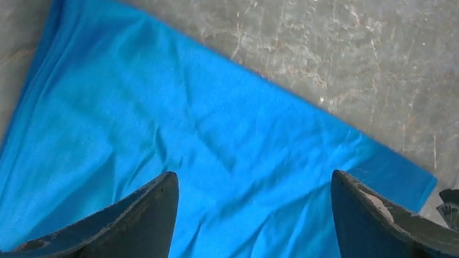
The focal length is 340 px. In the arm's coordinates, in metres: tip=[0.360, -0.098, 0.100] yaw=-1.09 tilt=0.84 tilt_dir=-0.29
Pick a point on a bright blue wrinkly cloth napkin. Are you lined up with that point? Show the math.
Bright blue wrinkly cloth napkin: at (139, 107)
Spot straight below the gripper: (169, 133)
Offset right in the image ≈ -0.017 m
Offset up in the image ≈ 0.019 m
Image right, in the arm's axes = (cos(yaw), sin(yaw)) = (cos(-1.09), sin(-1.09)) = (0.462, -0.887)
Image up, in the arm's axes = (-sin(yaw), cos(yaw)) = (0.887, 0.462)
Move = offset right × image right + offset up × image up = -0.017 × (0.462, -0.887) + 0.019 × (0.887, 0.462) = (0.009, 0.024) m
Goal = tip + move = (0.360, -0.098) + (0.009, 0.024) = (0.369, -0.074) m
Distance to move = √(0.009² + 0.024²) = 0.026 m
Lined up (within 0.02 m)? 0.026 ≥ 0.02, so no
